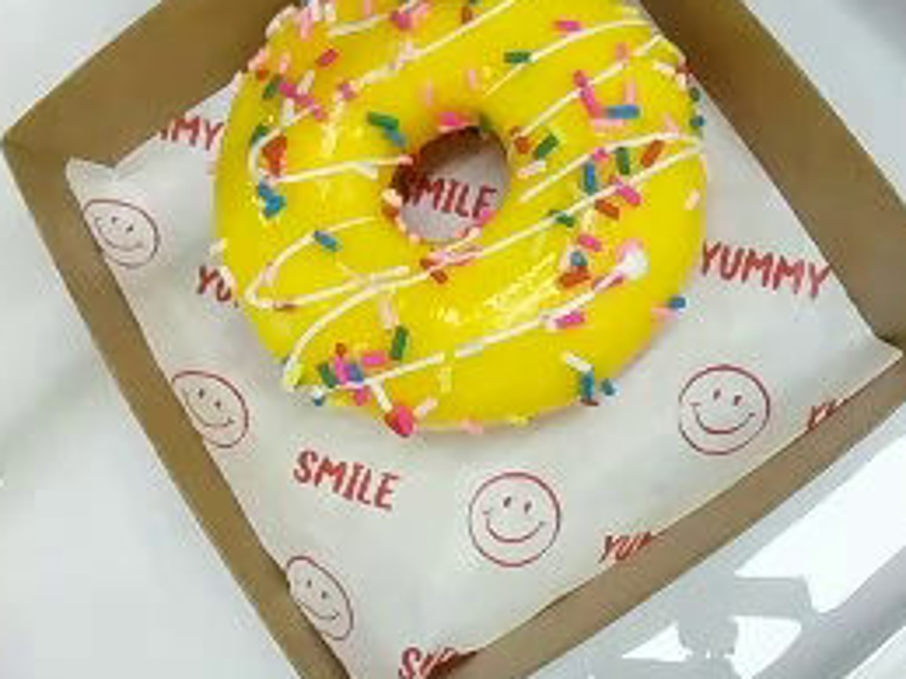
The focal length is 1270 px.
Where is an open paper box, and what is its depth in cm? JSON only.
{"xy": [515, 533], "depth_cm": 24.1}
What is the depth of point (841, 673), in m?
0.21
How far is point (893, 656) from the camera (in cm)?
20.9
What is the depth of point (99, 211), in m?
0.26
